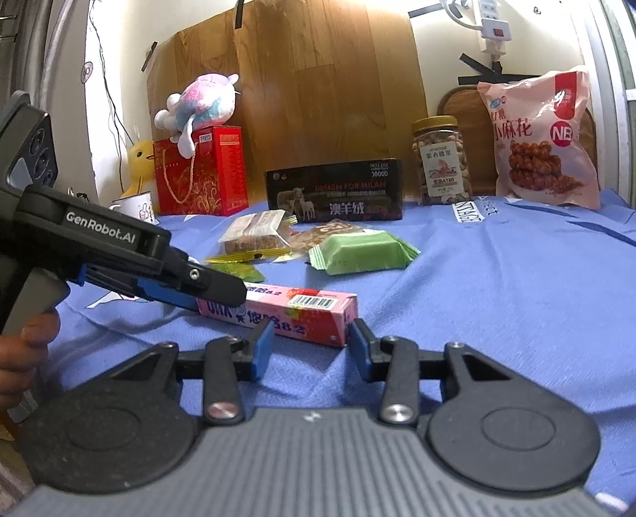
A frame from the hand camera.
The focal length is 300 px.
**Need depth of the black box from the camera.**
0.407 meters

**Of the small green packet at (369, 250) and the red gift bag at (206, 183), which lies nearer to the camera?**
the small green packet

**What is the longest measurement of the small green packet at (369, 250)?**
0.093 meters

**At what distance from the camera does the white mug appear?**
0.529 meters

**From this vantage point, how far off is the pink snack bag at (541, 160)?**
0.342 meters

